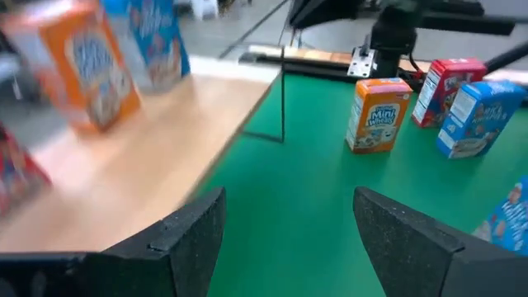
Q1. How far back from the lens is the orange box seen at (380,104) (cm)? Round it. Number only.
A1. 40

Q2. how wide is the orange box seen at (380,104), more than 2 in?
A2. yes

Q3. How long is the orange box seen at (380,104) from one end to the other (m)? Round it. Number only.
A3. 0.13

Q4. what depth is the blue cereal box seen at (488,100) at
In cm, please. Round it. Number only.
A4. 38

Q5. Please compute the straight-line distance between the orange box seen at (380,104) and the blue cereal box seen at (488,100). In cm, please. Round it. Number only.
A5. 15

